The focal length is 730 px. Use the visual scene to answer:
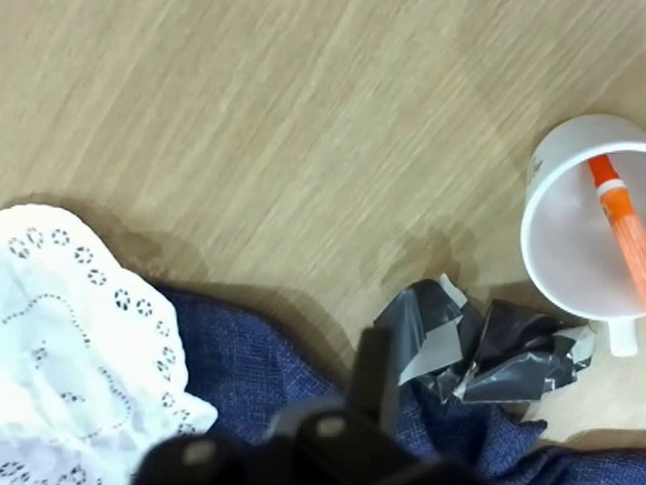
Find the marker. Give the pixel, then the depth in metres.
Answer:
(641, 254), 0.331 metres

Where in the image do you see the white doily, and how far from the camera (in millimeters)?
(40,358), 502 millimeters

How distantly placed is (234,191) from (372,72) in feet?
0.357

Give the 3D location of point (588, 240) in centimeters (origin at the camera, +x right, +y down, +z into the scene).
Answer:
(14.5, -0.2, 38.3)

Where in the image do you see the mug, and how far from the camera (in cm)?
[568, 235], 37.8 cm

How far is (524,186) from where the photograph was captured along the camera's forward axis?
0.416 metres

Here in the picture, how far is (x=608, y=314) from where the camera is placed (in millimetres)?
344

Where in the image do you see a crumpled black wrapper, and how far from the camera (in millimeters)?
(509, 355), 430 millimeters

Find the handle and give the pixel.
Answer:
(623,337)

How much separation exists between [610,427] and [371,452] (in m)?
0.424

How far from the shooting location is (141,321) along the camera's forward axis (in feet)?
1.559

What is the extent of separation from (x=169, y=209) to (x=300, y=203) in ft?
0.256

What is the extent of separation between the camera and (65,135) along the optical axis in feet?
1.481

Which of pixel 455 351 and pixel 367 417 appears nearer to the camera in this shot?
pixel 367 417

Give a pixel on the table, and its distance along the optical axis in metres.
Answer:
[258, 90], 0.420 metres

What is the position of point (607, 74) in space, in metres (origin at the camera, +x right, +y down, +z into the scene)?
(0.154, -0.092, 0.381)

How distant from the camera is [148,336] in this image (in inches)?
18.77

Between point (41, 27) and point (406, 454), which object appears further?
point (41, 27)

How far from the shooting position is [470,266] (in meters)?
0.443

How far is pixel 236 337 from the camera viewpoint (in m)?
0.487

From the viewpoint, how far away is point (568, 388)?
0.467 meters

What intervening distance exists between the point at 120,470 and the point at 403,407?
19.3 centimetres
